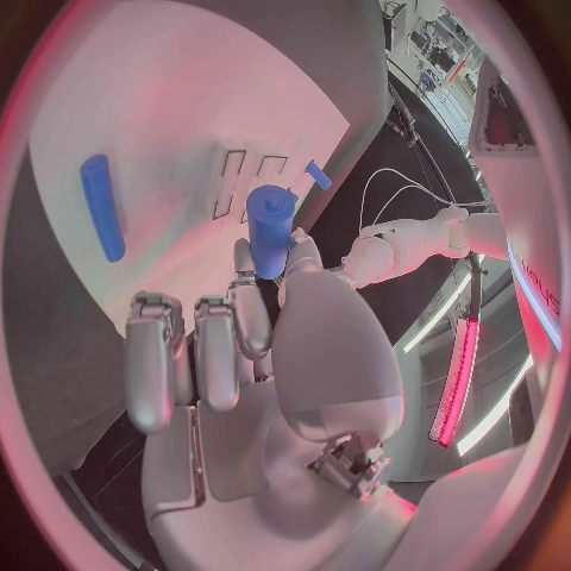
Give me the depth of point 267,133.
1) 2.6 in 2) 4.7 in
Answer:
2)
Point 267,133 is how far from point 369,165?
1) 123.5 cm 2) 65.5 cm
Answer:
2)
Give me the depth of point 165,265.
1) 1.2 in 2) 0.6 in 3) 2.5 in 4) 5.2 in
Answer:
4)
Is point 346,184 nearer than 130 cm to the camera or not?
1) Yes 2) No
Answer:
1)
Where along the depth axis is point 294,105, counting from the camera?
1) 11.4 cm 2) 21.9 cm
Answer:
1)
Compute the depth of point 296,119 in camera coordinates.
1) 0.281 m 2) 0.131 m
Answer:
2)
